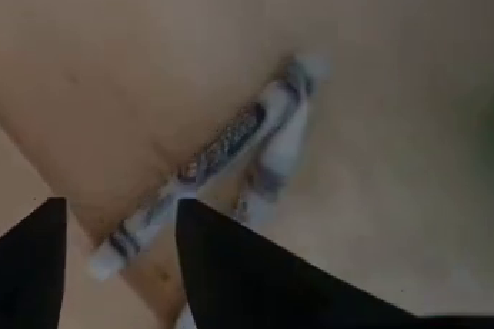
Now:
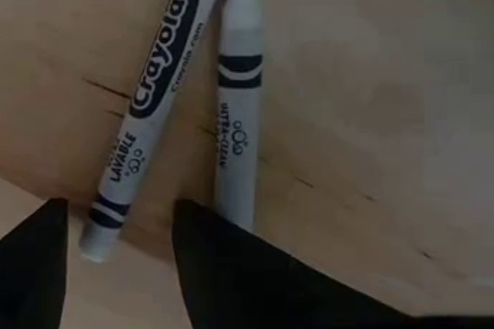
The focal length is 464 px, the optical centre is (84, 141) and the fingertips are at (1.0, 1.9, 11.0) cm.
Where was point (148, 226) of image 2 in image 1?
[147, 271]
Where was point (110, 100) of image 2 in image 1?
[162, 164]
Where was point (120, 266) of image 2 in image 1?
[114, 297]
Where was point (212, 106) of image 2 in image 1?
[234, 198]
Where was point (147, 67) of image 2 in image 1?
[206, 153]
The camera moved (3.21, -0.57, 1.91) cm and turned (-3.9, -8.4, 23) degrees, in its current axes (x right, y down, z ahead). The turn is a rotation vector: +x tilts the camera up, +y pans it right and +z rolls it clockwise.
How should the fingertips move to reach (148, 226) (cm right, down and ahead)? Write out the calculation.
Same point in image 1: (147, 271)
Lens distortion: small
Without the rotation = (147, 271) rotated by (3.9, 8.4, -23) degrees = (256, 193)
Parallax in x = 256 - 148 = 108 px
Pixels from centre = 256 - 84 = 172 px
Depth = (focal length * move right - pixels from centre * move ahead) / parallax = (464 * 3.21 - 172 * 1.91) / 108 = (1489.44 - 328.52) / 108 = 1160.92 / 108 = 10.7 cm
Right of the camera = (x - centre x) * depth / focal length = (148 - 84) * 10.7 / 464 = 1.5 cm
Down from the camera = (y - centre y) * depth / focal length = (226 - 141) * 10.7 / 464 = 2.0 cm
From the fingertips = (right, down, depth) - fingertips = (1.5, 2.0, 10.7) - (1.0, 1.9, 11.0) = (0.5, 0.1, -0.3) cm
Between the fingers? yes
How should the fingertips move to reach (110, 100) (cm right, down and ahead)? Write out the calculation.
Same point in image 1: (162, 164)
Lens distortion: small
Without the rotation = (162, 164) rotated by (3.9, 8.4, -23) degrees = (229, 86)
Parallax in x = 229 - 110 = 119 px
Pixels from centre = 229 - 84 = 145 px
Depth = (focal length * move right - pixels from centre * move ahead) / parallax = (464 * 3.21 - 145 * 1.91) / 119 = (1489.44 - 276.95) / 119 = 1212.49 / 119 = 10.2 cm
Right of the camera = (x - centre x) * depth / focal length = (110 - 84) * 10.2 / 464 = 0.6 cm
Down from the camera = (y - centre y) * depth / focal length = (100 - 141) * 10.2 / 464 = -0.9 cm
From the fingertips = (right, down, depth) - fingertips = (0.6, -0.9, 10.2) - (1.0, 1.9, 11.0) = (-0.4, -2.8, -0.8) cm
Between the fingers? no
